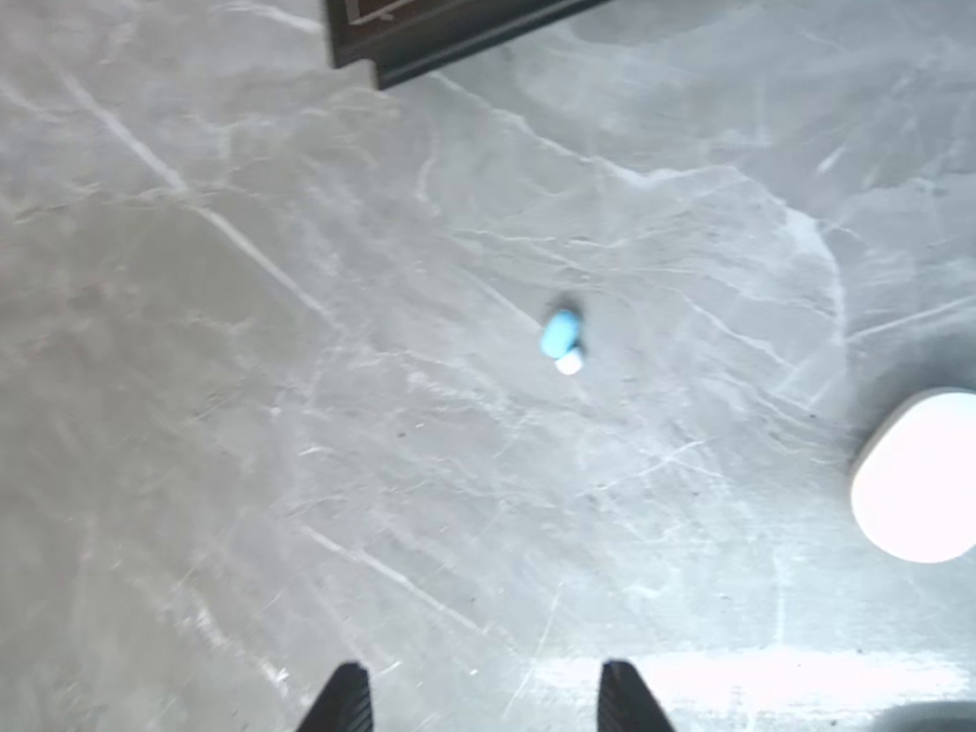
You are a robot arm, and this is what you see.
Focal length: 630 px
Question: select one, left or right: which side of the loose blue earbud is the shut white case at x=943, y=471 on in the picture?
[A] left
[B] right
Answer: [B] right

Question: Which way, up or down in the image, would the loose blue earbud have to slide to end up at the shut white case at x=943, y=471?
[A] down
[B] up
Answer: [A] down

